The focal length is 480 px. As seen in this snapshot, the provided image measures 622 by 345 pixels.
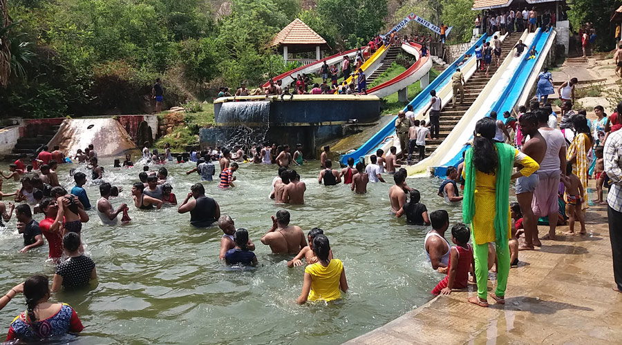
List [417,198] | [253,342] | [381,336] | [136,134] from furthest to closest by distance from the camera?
[136,134], [417,198], [253,342], [381,336]

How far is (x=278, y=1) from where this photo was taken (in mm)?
46125

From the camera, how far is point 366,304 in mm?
5660

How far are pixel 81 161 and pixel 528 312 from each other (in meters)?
18.6

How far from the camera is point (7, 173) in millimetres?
17734

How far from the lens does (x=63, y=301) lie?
236 inches

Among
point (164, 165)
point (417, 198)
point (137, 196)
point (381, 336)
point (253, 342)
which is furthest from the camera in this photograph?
point (164, 165)

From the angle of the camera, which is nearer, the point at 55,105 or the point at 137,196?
the point at 137,196

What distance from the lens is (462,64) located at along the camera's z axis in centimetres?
2300

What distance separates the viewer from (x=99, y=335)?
16.8 feet

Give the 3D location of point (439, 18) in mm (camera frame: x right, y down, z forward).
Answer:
(12520, -15018, 46781)

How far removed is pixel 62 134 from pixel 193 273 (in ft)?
59.8

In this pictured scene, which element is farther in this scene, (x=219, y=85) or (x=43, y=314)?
(x=219, y=85)

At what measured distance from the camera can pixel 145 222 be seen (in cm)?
988

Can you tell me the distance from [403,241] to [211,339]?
4.19 metres

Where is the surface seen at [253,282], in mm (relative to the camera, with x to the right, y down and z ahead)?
(-770, 1489, 6469)

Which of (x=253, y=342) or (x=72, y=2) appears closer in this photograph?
(x=253, y=342)

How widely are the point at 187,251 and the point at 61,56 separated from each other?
73.2 ft

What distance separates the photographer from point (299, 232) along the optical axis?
7.18m

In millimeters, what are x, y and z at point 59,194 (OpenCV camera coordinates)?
(-4189, 375, 7988)

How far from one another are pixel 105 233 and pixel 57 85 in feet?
65.3

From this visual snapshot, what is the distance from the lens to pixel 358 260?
734 centimetres

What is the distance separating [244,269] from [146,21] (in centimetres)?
2937
